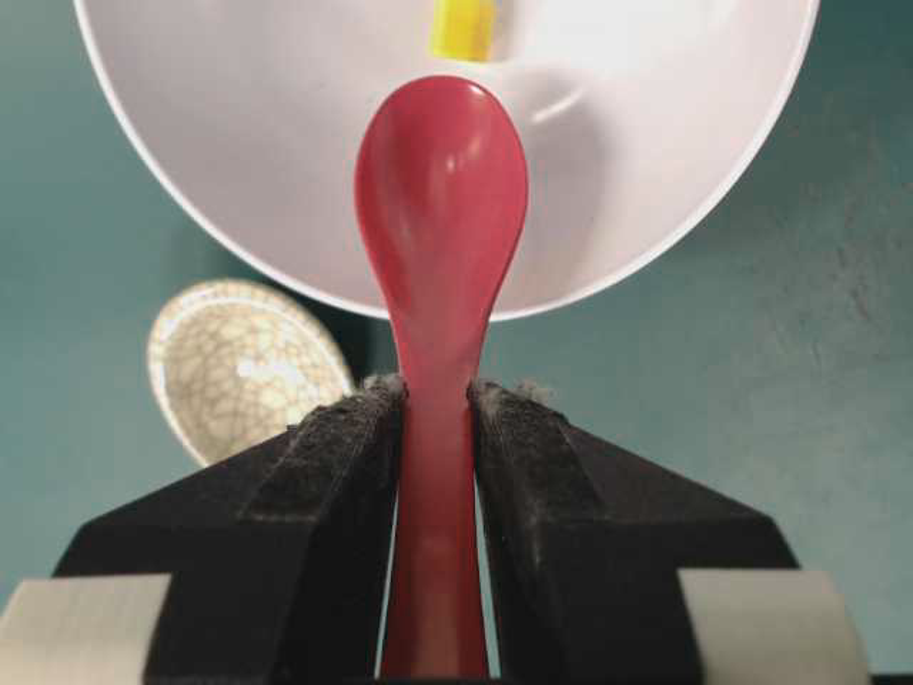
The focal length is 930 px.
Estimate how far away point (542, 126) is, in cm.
22.6
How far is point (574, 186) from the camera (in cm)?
21.7
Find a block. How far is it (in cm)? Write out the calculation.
Position in the image: (464, 26)
Opposite edges: (432, 27), (492, 31)
Span in pixels = √((492 - 432)² + (31 - 27)²) = 60 px
Real span ≈ 1.5 cm
Distance = focal length × real span / span in pixels = 930 × 1.5 / 60 = 23.2 cm
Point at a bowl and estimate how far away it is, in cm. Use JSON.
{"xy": [257, 144], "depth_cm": 22.2}
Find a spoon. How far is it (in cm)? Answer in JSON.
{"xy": [442, 187], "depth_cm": 18.1}
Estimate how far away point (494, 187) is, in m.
0.182
